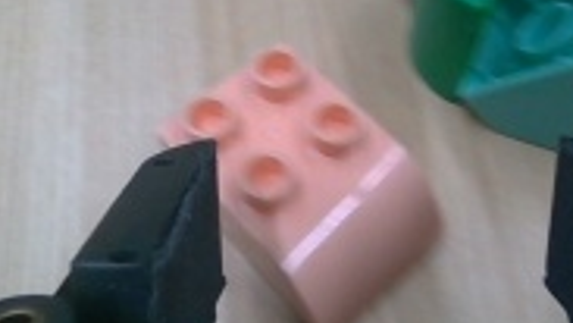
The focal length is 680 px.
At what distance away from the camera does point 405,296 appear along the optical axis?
13.1 cm

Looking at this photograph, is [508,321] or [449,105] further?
[449,105]

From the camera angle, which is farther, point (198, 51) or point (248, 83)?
point (198, 51)

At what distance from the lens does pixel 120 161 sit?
148 millimetres

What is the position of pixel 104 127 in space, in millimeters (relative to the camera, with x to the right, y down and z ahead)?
(-39, -8, 152)

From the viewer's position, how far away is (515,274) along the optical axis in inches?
5.16

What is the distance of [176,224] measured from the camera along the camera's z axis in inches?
3.11

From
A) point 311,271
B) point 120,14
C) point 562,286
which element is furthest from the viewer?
point 120,14

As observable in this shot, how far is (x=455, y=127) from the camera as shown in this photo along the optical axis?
147mm

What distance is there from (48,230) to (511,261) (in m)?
0.09

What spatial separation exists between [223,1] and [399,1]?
0.04m

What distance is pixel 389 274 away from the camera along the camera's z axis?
12.8 centimetres

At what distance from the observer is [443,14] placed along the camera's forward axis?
132 mm

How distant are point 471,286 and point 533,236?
17 millimetres

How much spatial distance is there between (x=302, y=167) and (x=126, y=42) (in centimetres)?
6.5

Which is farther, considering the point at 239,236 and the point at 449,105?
the point at 449,105

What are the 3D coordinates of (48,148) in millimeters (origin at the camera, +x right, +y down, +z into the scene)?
(-51, -3, 151)

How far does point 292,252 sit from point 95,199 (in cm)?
4.9

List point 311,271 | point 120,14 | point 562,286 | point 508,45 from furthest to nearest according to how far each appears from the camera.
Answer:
point 120,14
point 508,45
point 311,271
point 562,286

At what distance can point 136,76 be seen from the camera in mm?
158

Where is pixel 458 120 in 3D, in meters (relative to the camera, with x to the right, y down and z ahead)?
(0.038, -0.009, 0.148)

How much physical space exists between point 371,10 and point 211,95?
0.188 feet

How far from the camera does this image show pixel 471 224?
13.7 cm
